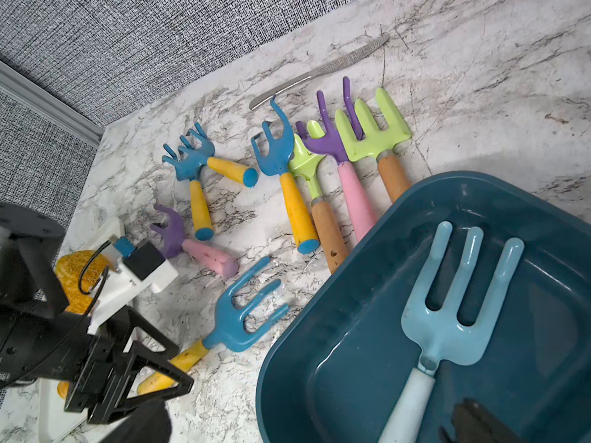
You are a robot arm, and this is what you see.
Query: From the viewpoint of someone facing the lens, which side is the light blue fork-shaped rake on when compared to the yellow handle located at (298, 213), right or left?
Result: left
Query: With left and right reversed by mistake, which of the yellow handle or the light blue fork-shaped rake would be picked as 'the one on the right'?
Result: the yellow handle
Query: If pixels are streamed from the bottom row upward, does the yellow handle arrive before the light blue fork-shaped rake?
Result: no
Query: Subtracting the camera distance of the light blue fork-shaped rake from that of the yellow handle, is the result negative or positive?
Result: positive
